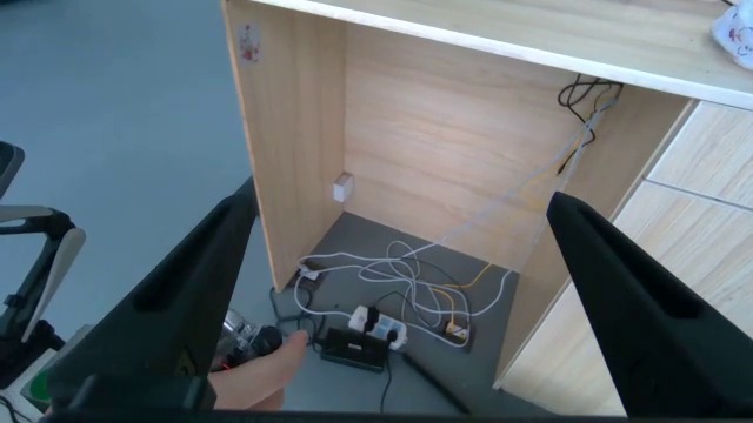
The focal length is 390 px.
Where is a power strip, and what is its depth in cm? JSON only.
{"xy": [379, 322], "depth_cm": 116.2}
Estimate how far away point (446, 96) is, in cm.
105.8
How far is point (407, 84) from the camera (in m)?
1.078
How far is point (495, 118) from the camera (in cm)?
103.9
